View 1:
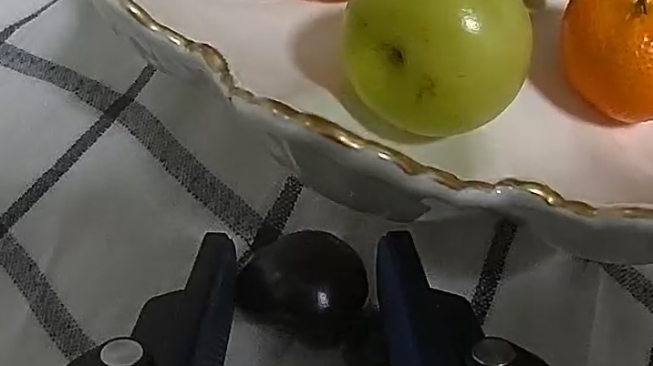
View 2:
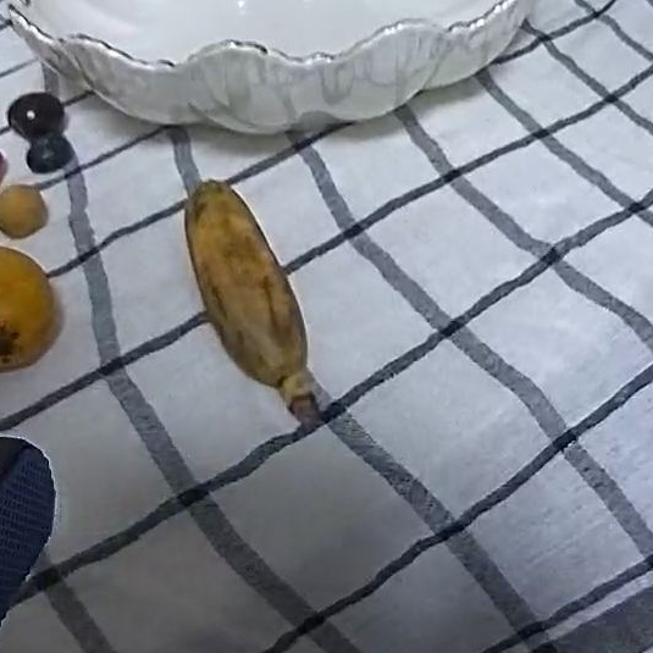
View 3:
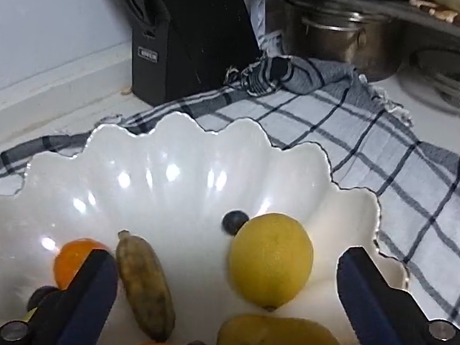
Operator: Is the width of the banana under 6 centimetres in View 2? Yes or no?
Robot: Yes
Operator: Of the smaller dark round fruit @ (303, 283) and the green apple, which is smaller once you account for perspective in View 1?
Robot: The smaller dark round fruit
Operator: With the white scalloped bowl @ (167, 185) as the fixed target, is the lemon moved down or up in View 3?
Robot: Up
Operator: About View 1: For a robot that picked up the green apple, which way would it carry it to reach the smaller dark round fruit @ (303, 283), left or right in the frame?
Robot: Left
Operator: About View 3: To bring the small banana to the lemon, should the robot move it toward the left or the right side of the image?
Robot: Right
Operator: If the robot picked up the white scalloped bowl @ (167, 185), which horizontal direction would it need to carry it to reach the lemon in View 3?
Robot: Right
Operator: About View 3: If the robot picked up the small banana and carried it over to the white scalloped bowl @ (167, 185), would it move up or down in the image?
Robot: Up
